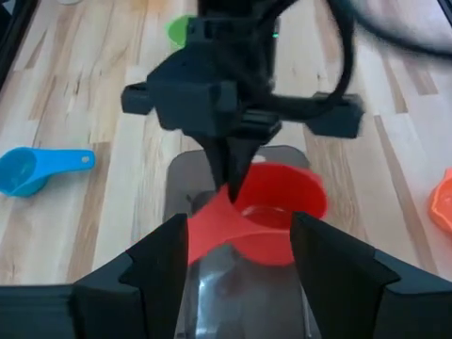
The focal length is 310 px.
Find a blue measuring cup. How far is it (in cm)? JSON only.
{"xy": [22, 170], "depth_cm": 42.3}
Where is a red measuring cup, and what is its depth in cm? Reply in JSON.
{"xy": [214, 230], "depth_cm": 23.5}
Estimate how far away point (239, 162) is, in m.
0.236
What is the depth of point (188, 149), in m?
0.413
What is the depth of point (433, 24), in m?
0.448
